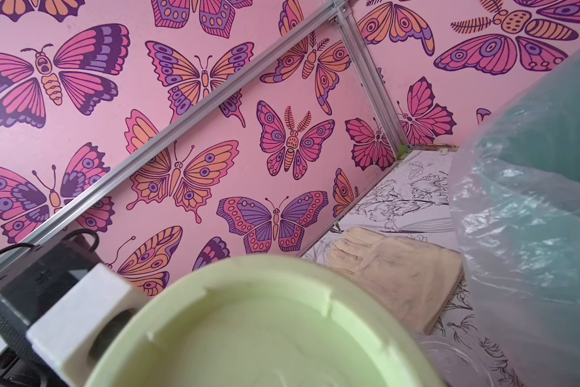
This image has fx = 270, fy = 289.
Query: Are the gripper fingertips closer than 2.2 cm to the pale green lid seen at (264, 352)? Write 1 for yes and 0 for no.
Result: 0
